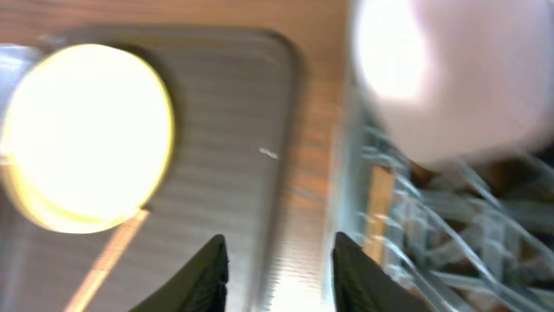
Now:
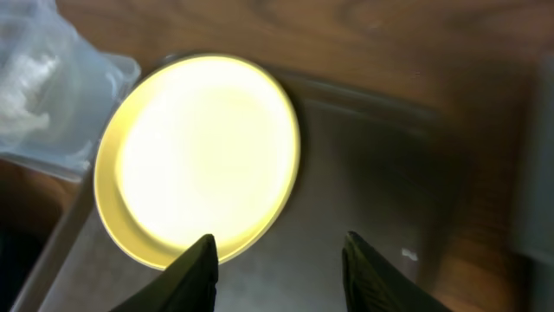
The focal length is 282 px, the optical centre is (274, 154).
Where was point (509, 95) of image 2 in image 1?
[331, 12]
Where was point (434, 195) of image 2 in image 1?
[283, 105]
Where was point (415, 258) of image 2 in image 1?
[274, 156]
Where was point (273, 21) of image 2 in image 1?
out of view
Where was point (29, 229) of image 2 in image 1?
out of view
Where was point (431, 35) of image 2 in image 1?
out of view
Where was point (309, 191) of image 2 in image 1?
[193, 125]
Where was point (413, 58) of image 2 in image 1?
out of view
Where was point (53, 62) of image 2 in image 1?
out of view
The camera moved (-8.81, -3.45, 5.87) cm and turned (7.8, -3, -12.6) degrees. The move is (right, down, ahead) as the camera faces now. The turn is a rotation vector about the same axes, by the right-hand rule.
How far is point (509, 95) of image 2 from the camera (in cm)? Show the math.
Match in image 1: (331, 12)
Lens distortion: small
Without the rotation = (331, 12) rotated by (-7.8, 3, 12.6) degrees = (368, 72)
Parallax in x = 368 − 509 = -141 px
Pixels from centre = 368 − 274 = 94 px
Depth = (focal length × move right − pixels from centre × move ahead) / parallax = (282 × (-8.81) − 94 × 5.87) / (-141) = (-2484.42 − 551.78) / (-141) = -3036.2 / (-141) = 21.5 cm
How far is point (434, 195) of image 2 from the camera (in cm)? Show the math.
Match in image 1: (283, 105)
Lens distortion: small
Without the rotation = (283, 105) rotated by (-7.8, 3, 12.6) degrees = (304, 148)
Parallax in x = 304 − 434 = -130 px
Pixels from centre = 304 − 274 = 30 px
Depth = (focal length × move right − pixels from centre × move ahead) / parallax = (282 × (-8.81) − 30 × 5.87) / (-130) = (-2484.42 − 176.1) / (-130) = -2660.52 / (-130) = 20.5 cm
